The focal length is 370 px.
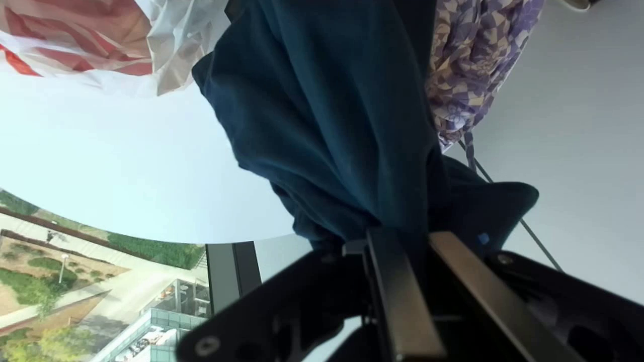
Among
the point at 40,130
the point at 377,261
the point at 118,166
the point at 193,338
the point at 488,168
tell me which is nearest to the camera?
the point at 193,338

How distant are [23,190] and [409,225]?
0.763 metres

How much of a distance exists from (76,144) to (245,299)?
64.7 cm

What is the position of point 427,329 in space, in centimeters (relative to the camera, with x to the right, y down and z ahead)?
(2.2, 3.1, 7.9)

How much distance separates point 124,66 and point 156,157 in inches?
11.92

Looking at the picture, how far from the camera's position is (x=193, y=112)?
618 millimetres

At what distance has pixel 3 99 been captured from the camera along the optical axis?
52.6 centimetres

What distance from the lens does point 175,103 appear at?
1.964ft

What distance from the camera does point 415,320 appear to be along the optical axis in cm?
8.3

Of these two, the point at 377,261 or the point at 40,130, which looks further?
the point at 40,130

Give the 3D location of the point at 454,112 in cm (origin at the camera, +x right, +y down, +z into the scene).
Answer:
(14.7, -8.0, 41.6)

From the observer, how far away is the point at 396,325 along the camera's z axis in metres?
0.081

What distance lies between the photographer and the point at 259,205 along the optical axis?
84.5cm

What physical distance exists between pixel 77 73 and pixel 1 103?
0.252 meters

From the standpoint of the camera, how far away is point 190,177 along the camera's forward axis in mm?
726

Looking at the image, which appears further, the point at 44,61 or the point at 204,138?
the point at 204,138

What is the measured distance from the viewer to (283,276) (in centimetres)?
10.8

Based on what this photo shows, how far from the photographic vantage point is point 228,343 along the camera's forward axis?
0.082 metres

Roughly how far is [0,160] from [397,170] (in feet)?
2.356

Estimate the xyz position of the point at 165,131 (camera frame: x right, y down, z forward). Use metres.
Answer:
(-0.272, -0.088, 0.633)

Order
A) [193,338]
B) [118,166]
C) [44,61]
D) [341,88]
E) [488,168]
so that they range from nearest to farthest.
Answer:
1. [193,338]
2. [341,88]
3. [44,61]
4. [118,166]
5. [488,168]

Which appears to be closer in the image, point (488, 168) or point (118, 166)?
point (118, 166)
